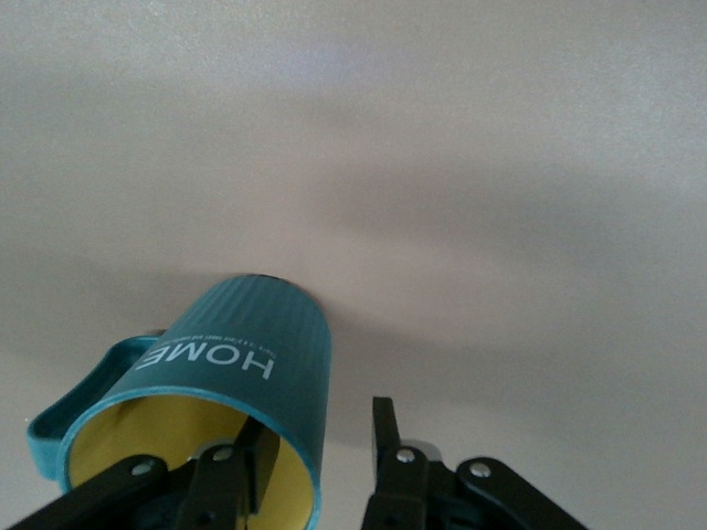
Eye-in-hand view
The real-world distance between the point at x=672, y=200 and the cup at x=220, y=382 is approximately 212 mm.
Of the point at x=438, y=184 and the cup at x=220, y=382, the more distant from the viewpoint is the point at x=438, y=184.
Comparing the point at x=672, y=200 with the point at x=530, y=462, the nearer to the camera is the point at x=672, y=200.
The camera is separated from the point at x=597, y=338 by 225 mm.
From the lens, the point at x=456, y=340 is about 227 mm away.
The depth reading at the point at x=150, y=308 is 224 mm.
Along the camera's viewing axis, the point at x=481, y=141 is 191 mm out.
